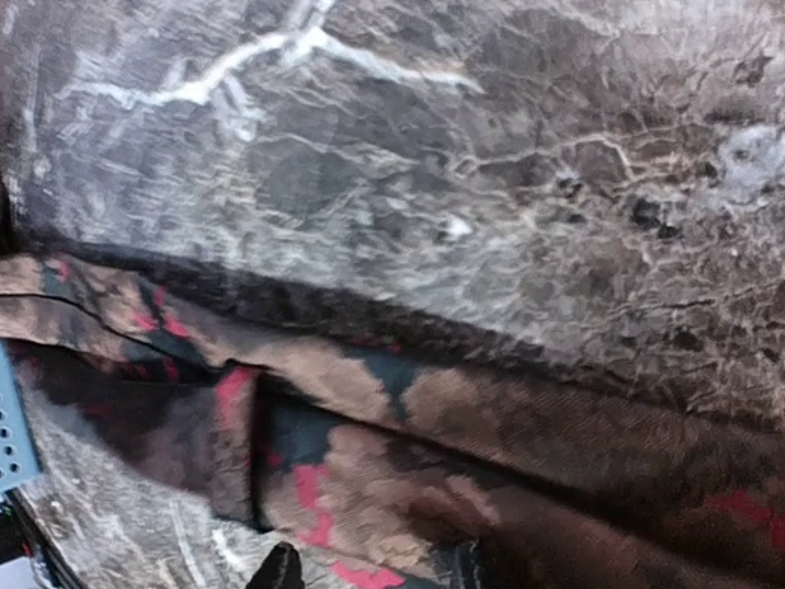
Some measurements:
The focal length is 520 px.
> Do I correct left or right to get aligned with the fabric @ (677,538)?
right
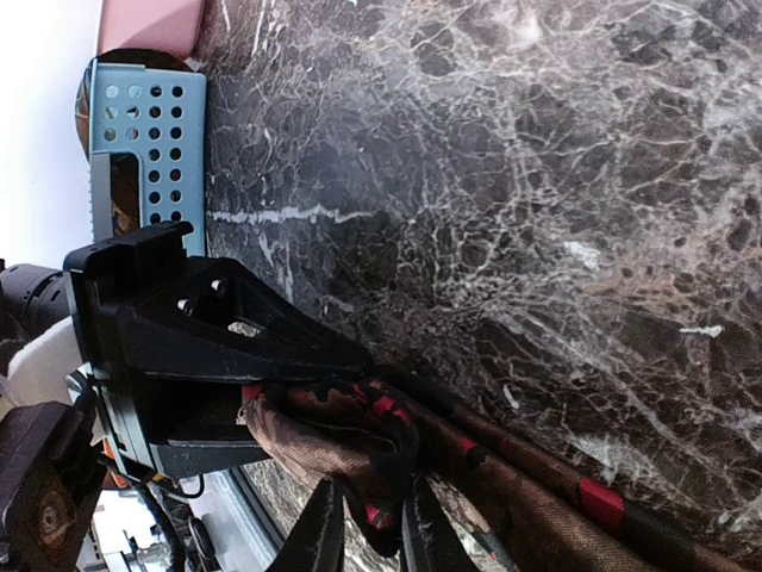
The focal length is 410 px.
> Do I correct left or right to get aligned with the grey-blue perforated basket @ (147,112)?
left
